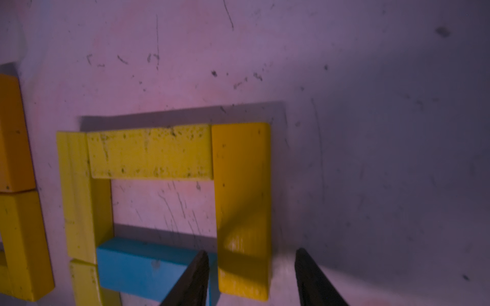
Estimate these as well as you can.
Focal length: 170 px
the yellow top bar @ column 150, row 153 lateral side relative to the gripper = left
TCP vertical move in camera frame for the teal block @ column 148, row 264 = down
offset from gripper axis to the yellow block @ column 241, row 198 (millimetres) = left 4 and up 27
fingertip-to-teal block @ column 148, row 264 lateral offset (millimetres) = left 67
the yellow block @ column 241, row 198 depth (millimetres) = 94
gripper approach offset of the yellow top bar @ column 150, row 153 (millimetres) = 32
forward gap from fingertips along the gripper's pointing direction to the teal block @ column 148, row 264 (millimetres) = 10
